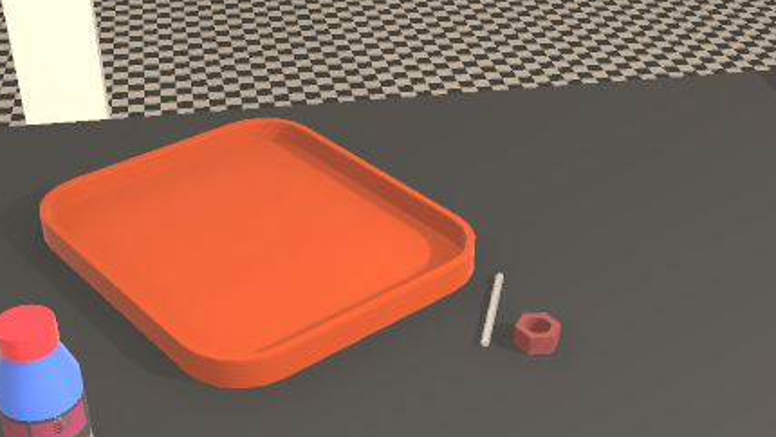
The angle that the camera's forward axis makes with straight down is 58 degrees.
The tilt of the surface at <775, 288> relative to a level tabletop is 0 degrees.
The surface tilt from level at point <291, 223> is 0 degrees.
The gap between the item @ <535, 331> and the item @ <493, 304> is 1.5 cm.
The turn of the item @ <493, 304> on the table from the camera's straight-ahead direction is 11 degrees.
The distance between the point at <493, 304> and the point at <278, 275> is 15.0 cm.
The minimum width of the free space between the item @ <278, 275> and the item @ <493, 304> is 1.7 cm.
